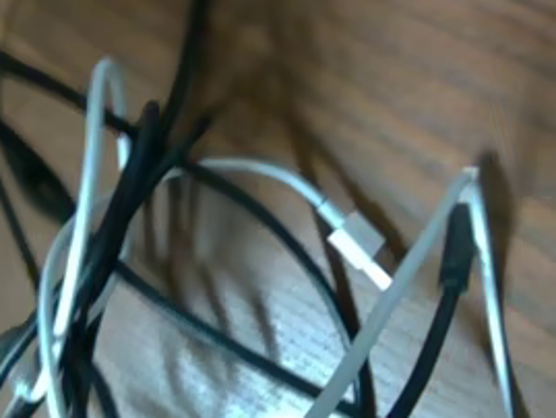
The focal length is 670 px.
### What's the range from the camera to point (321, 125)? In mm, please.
Maybe 217 millimetres.

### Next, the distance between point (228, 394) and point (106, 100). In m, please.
It's about 0.113 metres.

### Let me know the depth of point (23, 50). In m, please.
I'd say 0.256 metres.

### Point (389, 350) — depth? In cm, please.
Depth: 21.1 centimetres.

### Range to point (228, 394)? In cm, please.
Roughly 23.1 centimetres.

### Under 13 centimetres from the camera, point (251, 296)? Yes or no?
No.

